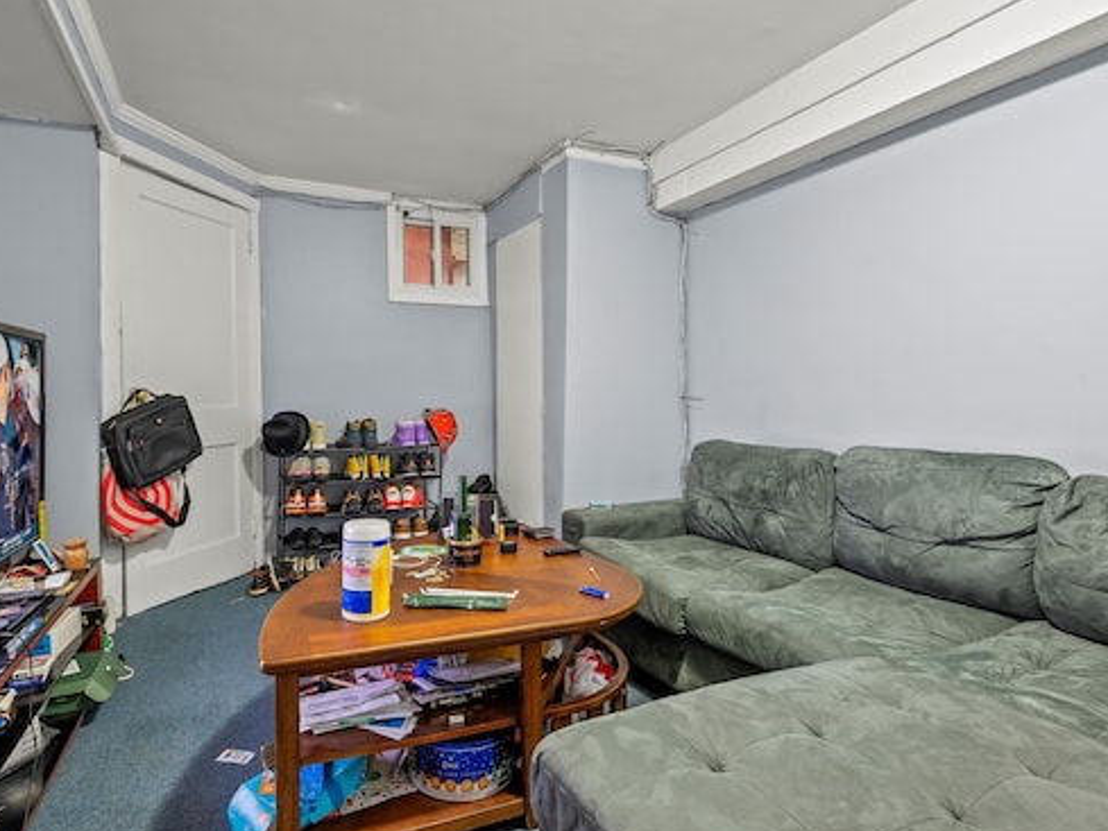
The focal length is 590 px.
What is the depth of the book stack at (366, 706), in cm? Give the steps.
Edge pixels: (298, 703), (419, 710)
Physical size ≈ 28.7 cm
Size in the image = √((419 − 298)² + (710 − 703)²) = 121 px
Depth = focal length × physical size / size in the image = 590 × 28.7 / 121 = 139.9 cm
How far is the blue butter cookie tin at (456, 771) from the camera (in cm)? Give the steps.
Edge pixels: (410, 778), (515, 758)
Physical size ≈ 25.9 cm
Size in the image = √((515 − 410)² + (778 − 758)²) = 107 px
Depth = focal length × physical size / size in the image = 590 × 25.9 / 107 = 142.8 cm
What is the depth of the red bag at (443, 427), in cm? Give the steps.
Edge pixels: (443, 407), (443, 452)
Physical size ≈ 28.8 cm
Size in the image = 452 − 407 = 45 px
Depth = focal length × physical size / size in the image = 590 × 28.8 / 45 = 377.6 cm
